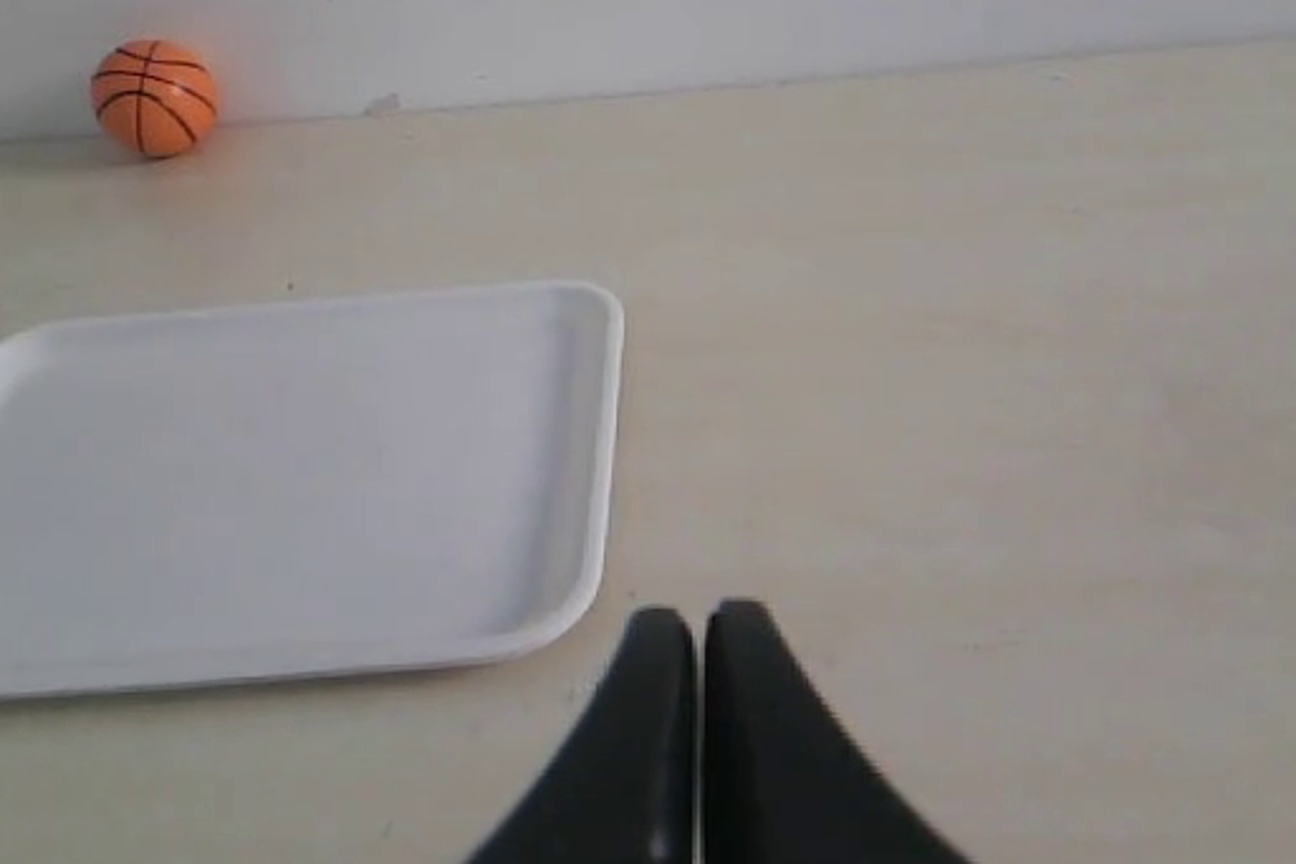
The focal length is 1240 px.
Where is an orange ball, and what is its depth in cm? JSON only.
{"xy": [152, 87], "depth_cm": 62.9}
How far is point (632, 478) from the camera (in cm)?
41.3
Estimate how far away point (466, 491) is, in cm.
41.6
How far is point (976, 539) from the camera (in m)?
0.373
